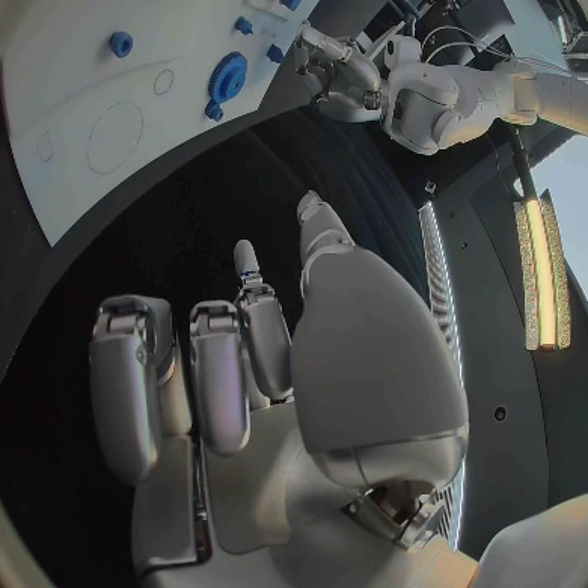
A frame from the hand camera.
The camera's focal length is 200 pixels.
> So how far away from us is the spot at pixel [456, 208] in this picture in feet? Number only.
6
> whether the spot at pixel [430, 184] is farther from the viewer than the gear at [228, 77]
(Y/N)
Y
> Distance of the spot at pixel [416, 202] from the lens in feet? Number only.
8
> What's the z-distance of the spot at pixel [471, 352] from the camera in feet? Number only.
4
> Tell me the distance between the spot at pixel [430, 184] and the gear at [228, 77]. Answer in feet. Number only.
10
